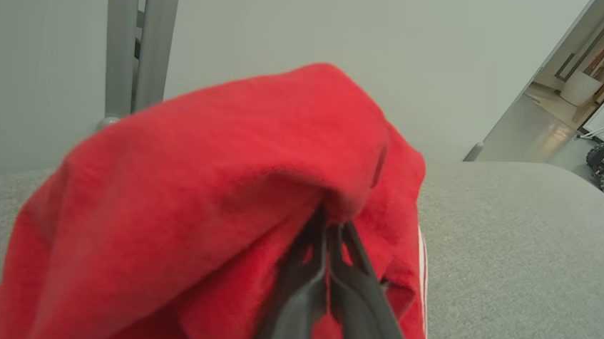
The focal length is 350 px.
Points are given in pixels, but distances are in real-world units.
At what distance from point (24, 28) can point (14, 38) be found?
0.053 feet

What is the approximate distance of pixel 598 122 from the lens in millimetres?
2984

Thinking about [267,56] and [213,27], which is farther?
[267,56]

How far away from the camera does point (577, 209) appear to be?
540 millimetres

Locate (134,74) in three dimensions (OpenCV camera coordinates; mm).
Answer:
(-233, -132, 500)

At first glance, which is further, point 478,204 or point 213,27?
point 213,27

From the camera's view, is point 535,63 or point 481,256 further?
point 535,63

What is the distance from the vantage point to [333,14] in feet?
1.881

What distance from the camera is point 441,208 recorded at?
0.376 meters

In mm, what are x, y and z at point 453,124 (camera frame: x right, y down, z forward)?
(422, -125, 960)

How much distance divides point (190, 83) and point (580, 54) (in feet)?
15.400

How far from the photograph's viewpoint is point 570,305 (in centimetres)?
31.8

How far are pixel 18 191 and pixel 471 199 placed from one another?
437 millimetres

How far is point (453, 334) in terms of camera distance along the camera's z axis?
9.35 inches

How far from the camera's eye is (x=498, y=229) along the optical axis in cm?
38.2

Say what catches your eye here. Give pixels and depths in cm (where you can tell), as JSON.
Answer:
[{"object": "red clothing", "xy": [200, 235]}, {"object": "seat", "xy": [571, 306], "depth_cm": 31.6}]

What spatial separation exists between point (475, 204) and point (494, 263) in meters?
0.102

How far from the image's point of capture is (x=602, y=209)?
0.597 m
